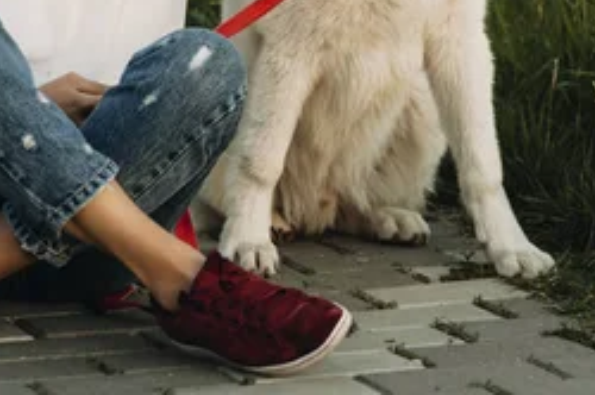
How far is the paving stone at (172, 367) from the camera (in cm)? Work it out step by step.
Edges: (115, 390), (228, 370)
True size: about 22.1 cm
Size in the image = sqrt((228 - 115)^2 + (390 - 370)^2) = 115 px
Focal length: about 2200 px
Distance = focal length * true size / size in the image = 2200 * 22.1 / 115 = 422.8 cm
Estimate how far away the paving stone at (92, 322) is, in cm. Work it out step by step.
Edges: (16, 325), (153, 320)
True size: about 28.6 cm
Size in the image = sqrt((153 - 16)^2 + (325 - 320)^2) = 137 px
Distance = focal length * true size / size in the image = 2200 * 28.6 / 137 = 459.3 cm
